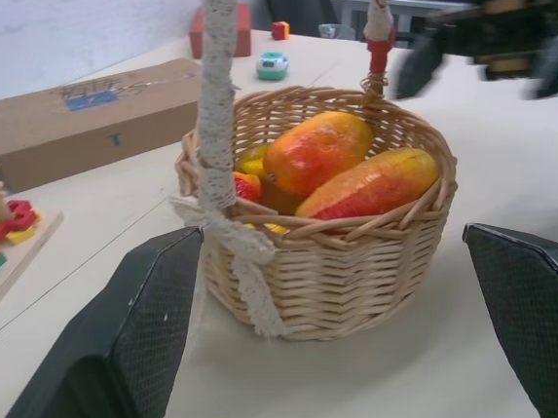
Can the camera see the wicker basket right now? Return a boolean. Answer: true
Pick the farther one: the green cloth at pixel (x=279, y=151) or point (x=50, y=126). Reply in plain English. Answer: I don't see a green cloth.
